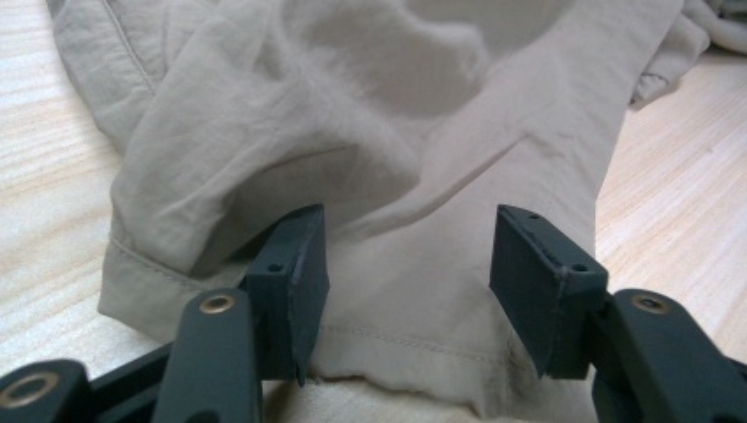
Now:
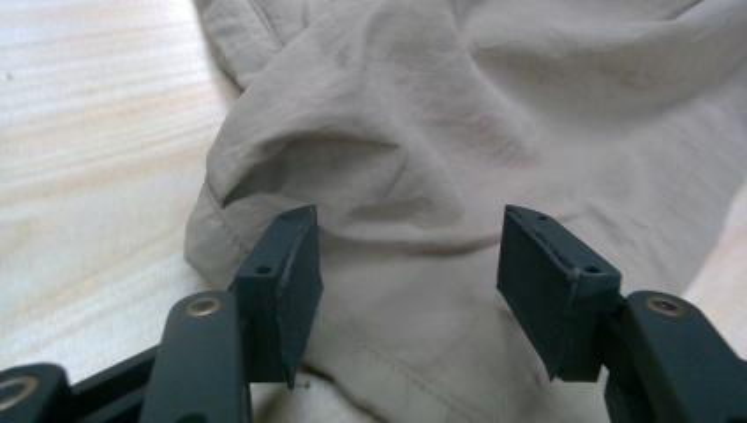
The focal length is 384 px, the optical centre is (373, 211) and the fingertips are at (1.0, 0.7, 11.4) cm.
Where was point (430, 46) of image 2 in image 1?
[300, 71]
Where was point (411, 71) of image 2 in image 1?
[263, 82]
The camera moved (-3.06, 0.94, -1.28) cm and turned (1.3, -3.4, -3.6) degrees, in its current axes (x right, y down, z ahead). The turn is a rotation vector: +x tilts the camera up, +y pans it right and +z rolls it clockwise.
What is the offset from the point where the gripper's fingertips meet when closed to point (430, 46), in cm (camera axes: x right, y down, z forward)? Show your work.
Same point in image 1: (300, 71)
Lens distortion: small
Without the rotation = (300, 71) rotated by (-1.3, 3.4, 3.6) degrees = (332, 78)
Disparity in x = 332 - 430 = -98 px
Pixels from centre = 332 - 373 = -41 px
Depth = (focal length * move right - pixels from centre * move ahead) / disparity = (384 * (-3.06) - (-41) * (-1.28)) / (-98) = (-1175.04 - 52.48) / (-98) = -1227.52 / (-98) = 12.5 cm
Right of the camera = (x - centre x) * depth / focal length = (430 - 373) * 12.5 / 384 = 1.9 cm
Down from the camera = (y - centre y) * depth / focal length = (46 - 211) * 12.5 / 384 = -5.4 cm
Offset = (right, down, depth) - fingertips = (1.9, -5.4, 12.5) - (1.0, 0.7, 11.4) = (0.9, -6.1, 1.1) cm
If I closed now, would that point be between the fingertips? no
